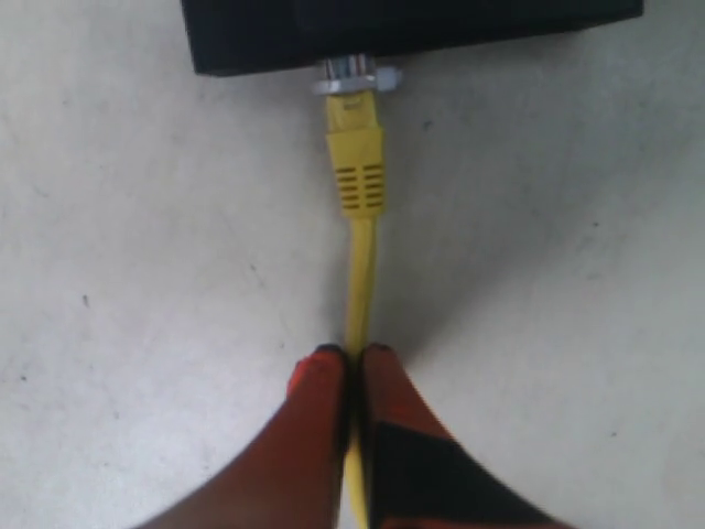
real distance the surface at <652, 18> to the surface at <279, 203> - 4 inches
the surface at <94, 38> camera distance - 5 inches
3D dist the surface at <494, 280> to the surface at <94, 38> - 4 inches
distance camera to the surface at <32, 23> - 5 inches
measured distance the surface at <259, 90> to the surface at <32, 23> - 2 inches
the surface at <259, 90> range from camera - 5 inches
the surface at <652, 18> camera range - 5 inches
